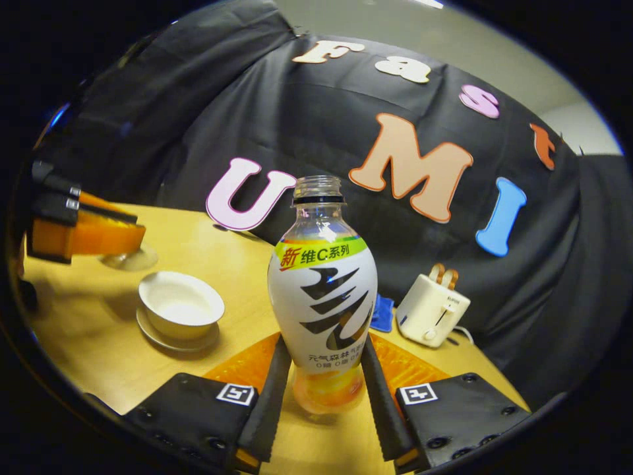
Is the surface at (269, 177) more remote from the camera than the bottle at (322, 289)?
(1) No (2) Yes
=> 2
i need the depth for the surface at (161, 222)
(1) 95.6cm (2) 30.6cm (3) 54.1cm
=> 3
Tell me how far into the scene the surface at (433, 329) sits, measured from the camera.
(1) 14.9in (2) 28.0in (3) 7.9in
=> 1
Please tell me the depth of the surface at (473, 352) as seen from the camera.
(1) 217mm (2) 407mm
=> 2
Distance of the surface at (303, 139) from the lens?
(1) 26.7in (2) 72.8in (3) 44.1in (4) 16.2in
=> 1
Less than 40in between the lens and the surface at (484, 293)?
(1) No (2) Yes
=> 2
